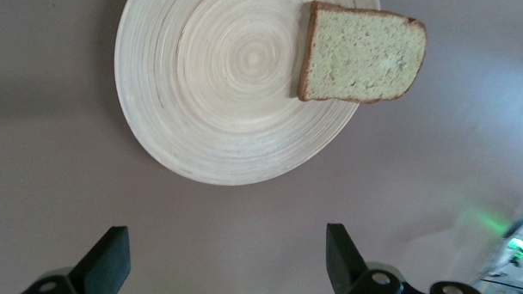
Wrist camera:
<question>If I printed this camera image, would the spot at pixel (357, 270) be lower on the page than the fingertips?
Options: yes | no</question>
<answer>yes</answer>
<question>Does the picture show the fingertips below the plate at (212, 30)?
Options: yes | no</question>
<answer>yes</answer>
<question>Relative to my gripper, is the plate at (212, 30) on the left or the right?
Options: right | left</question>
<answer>left</answer>
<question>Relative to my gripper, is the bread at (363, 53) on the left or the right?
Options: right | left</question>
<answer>right</answer>
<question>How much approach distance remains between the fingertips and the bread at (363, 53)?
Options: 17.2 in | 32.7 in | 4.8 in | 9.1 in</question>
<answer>9.1 in</answer>
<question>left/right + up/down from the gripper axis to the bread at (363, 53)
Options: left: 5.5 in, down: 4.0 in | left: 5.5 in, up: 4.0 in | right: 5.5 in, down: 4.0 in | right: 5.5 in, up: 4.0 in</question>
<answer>right: 5.5 in, up: 4.0 in</answer>
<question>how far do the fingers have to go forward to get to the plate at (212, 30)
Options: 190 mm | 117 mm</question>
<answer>190 mm</answer>
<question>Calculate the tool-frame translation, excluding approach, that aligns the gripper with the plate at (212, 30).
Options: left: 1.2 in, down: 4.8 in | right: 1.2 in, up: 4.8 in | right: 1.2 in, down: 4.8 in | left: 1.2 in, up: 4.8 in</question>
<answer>left: 1.2 in, up: 4.8 in</answer>
